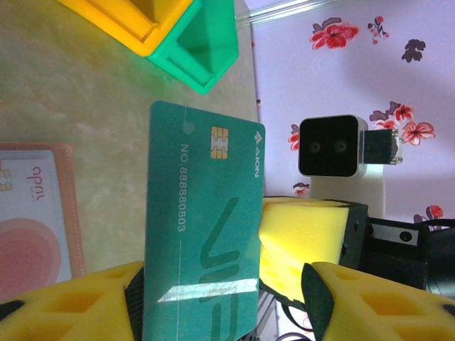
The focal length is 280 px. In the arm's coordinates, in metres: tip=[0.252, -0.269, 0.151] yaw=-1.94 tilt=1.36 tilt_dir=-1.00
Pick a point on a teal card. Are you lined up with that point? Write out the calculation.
Teal card: at (202, 227)
Going straight down, the gripper lands at: (218, 257)
Offset right in the picture ~ -0.010 m
Offset up in the picture ~ 0.008 m
Picture right, in the arm's axes = (cos(yaw), sin(yaw)) = (cos(-1.94), sin(-1.94)) = (-0.361, -0.933)
Picture up, in the arm's axes = (-sin(yaw), cos(yaw)) = (0.933, -0.361)
Move = offset right * picture right + offset up * picture up = -0.010 * (-0.361, -0.933) + 0.008 * (0.933, -0.361) = (0.011, 0.006) m
Goal = tip + move = (0.252, -0.269) + (0.011, 0.006) = (0.263, -0.263) m
Distance to move = sqrt(0.011**2 + 0.006**2) = 0.013 m
Lined up (within 0.02 m)? 0.013 < 0.02, so yes
